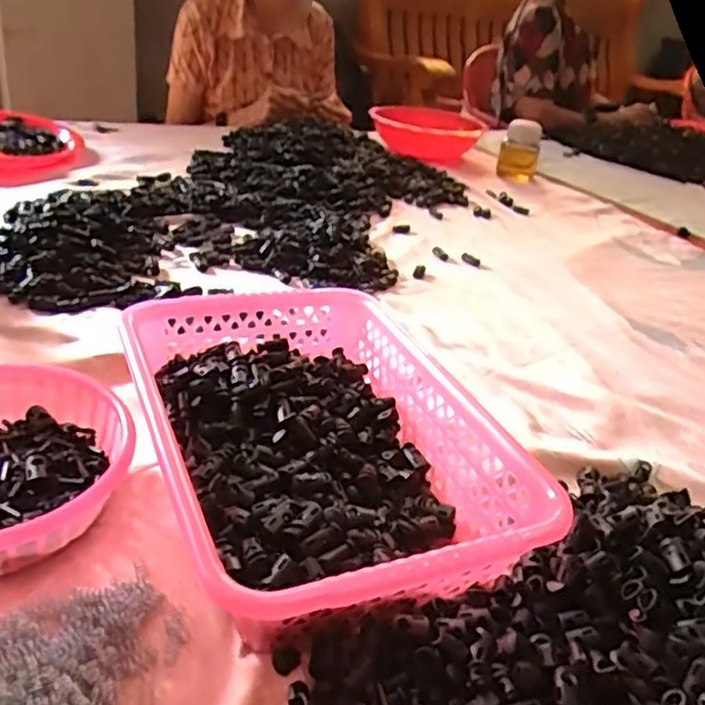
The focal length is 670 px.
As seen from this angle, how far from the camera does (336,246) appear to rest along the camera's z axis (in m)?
0.807

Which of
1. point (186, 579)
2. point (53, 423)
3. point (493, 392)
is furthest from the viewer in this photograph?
point (493, 392)

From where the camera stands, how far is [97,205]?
77.9 cm

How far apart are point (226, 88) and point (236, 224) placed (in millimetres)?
735

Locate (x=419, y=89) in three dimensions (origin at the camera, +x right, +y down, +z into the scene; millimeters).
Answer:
(255, -1001, 2536)

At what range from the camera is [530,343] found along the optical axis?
2.362 feet

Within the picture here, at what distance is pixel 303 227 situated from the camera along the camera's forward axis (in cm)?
84.9

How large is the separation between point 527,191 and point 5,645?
1.129 m

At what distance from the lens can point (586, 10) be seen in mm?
1824

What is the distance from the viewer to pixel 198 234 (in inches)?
33.18

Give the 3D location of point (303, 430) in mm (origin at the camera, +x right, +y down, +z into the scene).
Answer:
(-34, 55, 469)

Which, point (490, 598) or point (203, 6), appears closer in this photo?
point (490, 598)

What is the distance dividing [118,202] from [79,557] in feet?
1.837

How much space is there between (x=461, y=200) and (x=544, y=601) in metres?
0.843

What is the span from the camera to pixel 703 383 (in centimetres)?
68.7

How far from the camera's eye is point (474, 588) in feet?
1.314

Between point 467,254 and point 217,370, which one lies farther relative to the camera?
point 467,254

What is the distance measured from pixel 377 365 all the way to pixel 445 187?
67.8 cm

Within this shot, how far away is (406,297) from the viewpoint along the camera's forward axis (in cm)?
78.5

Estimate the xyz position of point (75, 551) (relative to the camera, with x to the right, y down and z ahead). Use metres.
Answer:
(-0.166, 0.119, 0.399)

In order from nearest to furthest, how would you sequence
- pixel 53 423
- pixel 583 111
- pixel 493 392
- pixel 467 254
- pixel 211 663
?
pixel 211 663 < pixel 53 423 < pixel 493 392 < pixel 467 254 < pixel 583 111

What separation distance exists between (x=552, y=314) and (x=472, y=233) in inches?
10.61

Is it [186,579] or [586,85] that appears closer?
[186,579]
